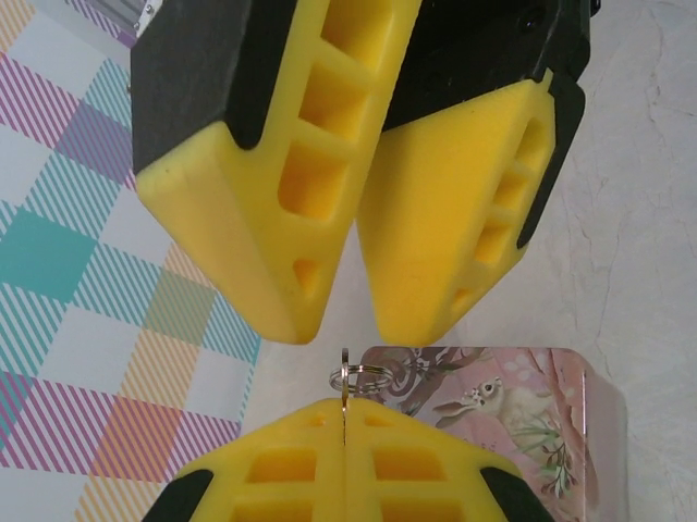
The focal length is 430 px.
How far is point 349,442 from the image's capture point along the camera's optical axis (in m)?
0.071

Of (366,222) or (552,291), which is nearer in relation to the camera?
(366,222)

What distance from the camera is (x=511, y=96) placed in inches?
3.46

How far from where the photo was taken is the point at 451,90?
10.1cm

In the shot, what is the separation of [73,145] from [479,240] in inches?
24.14

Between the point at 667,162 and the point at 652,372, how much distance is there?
0.560ft

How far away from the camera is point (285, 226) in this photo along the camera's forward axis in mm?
61

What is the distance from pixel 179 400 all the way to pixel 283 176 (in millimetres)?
573

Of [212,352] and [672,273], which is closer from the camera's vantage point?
[672,273]

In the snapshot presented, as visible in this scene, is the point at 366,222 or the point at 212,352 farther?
the point at 212,352

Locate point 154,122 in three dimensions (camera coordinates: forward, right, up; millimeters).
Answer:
(69, -31, 23)

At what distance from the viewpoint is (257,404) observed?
1.931ft

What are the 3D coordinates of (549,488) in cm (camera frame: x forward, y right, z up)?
(22.9, 11.2, -12.3)

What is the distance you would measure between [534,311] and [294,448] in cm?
34.3

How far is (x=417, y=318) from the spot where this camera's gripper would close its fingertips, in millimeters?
28

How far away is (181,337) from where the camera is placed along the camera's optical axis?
589mm

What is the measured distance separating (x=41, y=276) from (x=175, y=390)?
214mm

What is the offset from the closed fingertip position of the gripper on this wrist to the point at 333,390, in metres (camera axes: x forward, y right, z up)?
(0.403, -0.011, -0.114)

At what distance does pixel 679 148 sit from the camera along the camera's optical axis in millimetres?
337

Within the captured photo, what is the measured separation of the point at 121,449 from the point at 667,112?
2.156 ft

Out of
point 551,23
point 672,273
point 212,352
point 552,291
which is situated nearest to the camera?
point 551,23

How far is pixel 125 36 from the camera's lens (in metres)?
0.645

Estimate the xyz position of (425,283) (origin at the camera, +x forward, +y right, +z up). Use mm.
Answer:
(96, 19, -5)

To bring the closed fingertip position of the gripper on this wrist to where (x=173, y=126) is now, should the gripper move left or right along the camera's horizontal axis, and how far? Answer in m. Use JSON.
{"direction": "left", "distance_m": 0.025}

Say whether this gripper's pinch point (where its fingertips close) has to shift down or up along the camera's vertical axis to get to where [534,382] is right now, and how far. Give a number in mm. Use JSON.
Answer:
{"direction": "down", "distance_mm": 38}

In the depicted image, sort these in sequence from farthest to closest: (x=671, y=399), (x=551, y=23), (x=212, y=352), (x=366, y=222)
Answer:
(x=212, y=352) > (x=671, y=399) > (x=366, y=222) > (x=551, y=23)

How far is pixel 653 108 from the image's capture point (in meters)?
0.366
